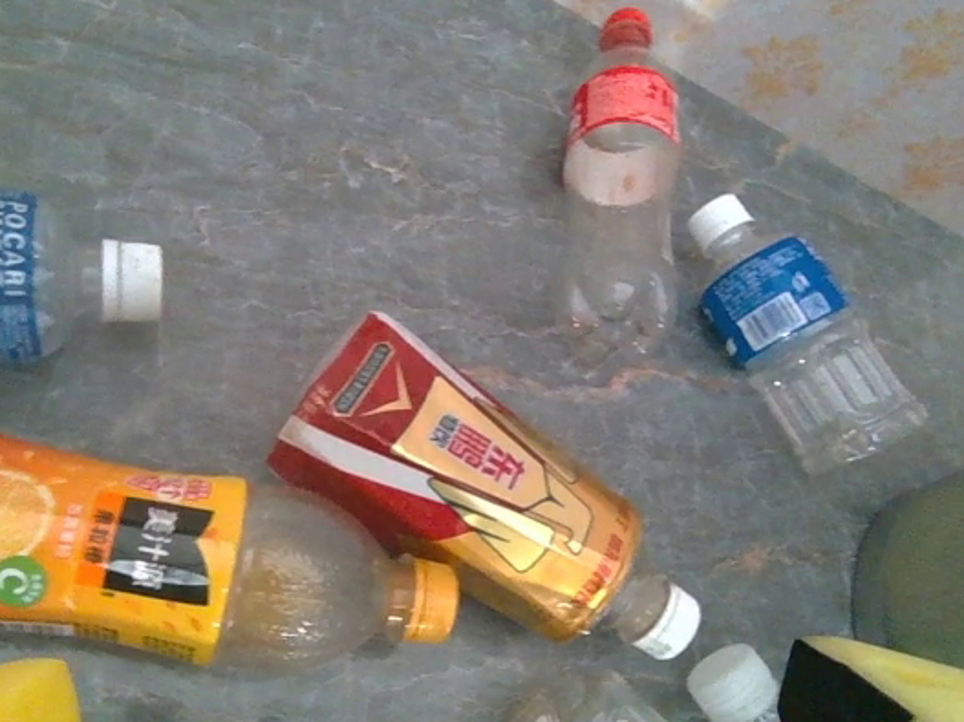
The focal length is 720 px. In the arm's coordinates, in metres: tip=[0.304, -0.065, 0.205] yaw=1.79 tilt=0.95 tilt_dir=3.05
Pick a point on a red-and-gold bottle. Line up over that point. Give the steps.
Red-and-gold bottle: at (456, 485)
Going straight down, the gripper lands at: (228, 720)
Gap right in the image: about 0.063 m
Gap up in the image: about 0.075 m
Image right, in the arm's axes = (cos(yaw), sin(yaw)) = (cos(1.79), sin(1.79)) = (-0.217, 0.976)
Image up, in the arm's axes = (-sin(yaw), cos(yaw)) = (-0.976, -0.217)
Move = gap right * image right + gap up * image up = 0.063 * (-0.217, 0.976) + 0.075 * (-0.976, -0.217) = (-0.087, 0.045) m
Target = tip + move = (0.304, -0.065) + (-0.087, 0.045) = (0.217, -0.020) m
Distance to move = sqrt((-0.087)^2 + 0.045^2) = 0.098 m
Lined up already (within 0.02 m)? 0.098 >= 0.02, so no
